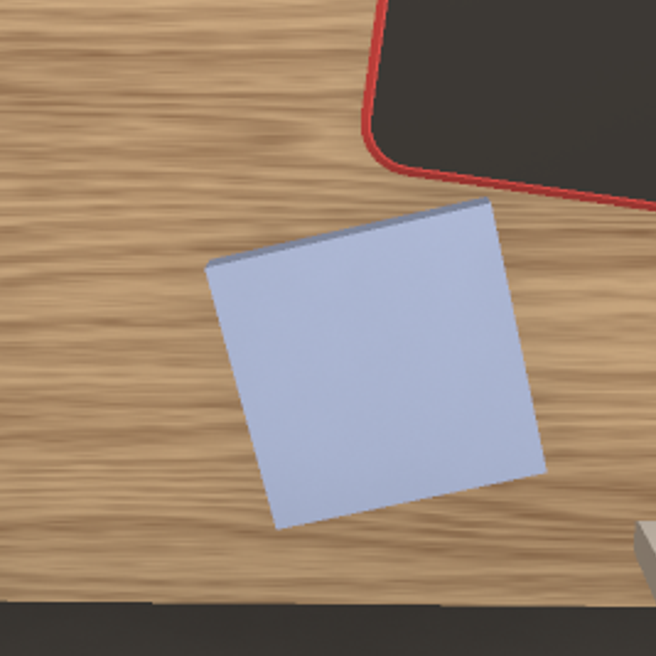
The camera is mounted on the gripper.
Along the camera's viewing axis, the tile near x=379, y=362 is 22.7 centimetres out.
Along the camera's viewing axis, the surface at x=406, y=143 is 21.5 centimetres out.
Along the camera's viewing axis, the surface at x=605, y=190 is 21.6 centimetres out.
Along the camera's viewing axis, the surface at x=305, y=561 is 24.8 centimetres out.
